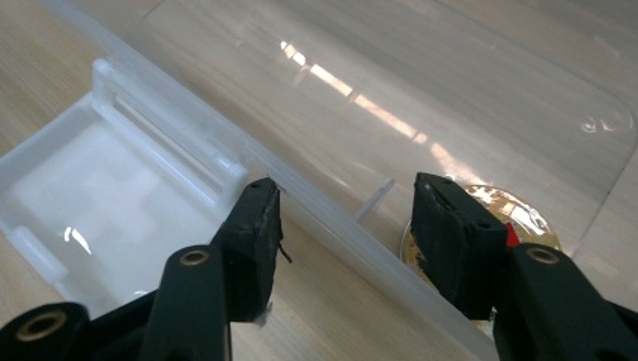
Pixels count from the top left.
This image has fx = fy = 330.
In three-dimensional space, how far apart are point <560, 98> and point <307, 226>?
[a] 17 centimeters
[b] 11 centimeters
Answer: [a] 17 centimeters
In three-dimensional space, how far apart are point <301, 220> and point <336, 339>?
[a] 3 centimeters
[b] 6 centimeters
[c] 13 centimeters
[d] 1 centimeter
Answer: [b] 6 centimeters
In three-dimensional space, how far apart are point <18, 65> and point <310, 345>?
[a] 18 centimeters
[b] 26 centimeters
[c] 39 centimeters
Answer: [b] 26 centimeters
How far from the camera would you say point <301, 220> is?
[a] 18 centimeters
[b] 9 centimeters
Answer: [a] 18 centimeters
is point <310, 345> further away than 9 centimeters from cam
[a] No
[b] Yes
Answer: [b] Yes
Compared with point <560, 98>, is point <336, 339> closer to the camera?
[a] Yes
[b] No
Answer: [a] Yes
From the camera, how far is point <18, 65>?
[a] 39 centimeters
[b] 22 centimeters
Answer: [b] 22 centimeters
